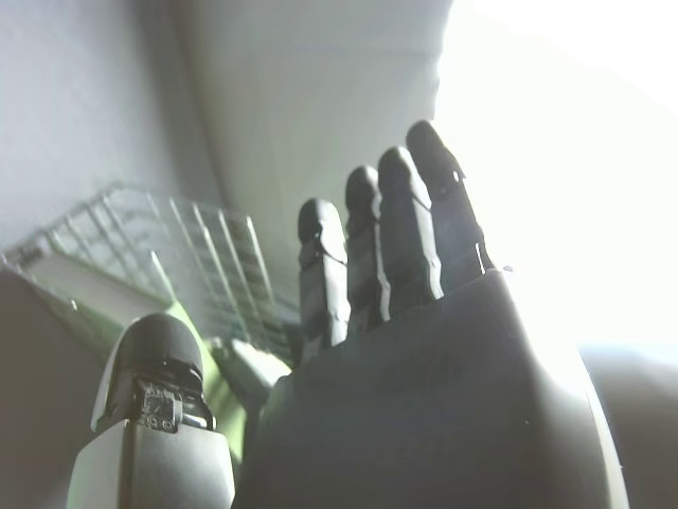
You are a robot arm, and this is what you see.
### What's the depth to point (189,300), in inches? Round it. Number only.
17

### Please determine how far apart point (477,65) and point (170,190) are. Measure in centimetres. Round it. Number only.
33

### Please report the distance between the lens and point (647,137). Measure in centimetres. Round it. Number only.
31

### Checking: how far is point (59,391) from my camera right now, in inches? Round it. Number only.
13

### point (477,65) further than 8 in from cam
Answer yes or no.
yes

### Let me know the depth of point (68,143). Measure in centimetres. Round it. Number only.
27

